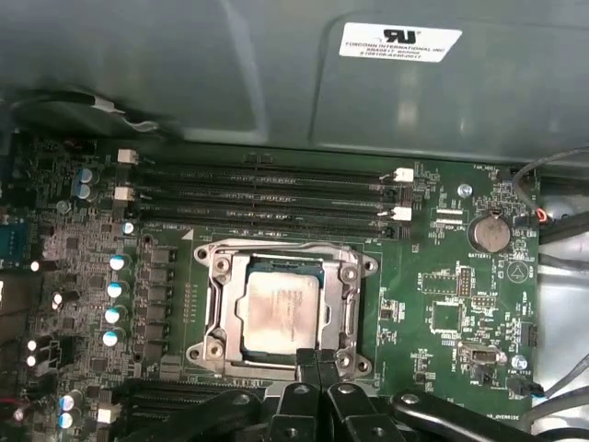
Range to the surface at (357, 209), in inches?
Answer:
8.0 inches
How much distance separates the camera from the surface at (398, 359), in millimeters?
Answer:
203 millimeters
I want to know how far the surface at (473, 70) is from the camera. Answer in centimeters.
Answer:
11.1 centimeters
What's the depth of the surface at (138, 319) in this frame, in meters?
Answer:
0.203 meters
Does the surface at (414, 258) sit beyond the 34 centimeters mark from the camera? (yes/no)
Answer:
no
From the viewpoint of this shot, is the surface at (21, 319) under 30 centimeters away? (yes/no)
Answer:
yes
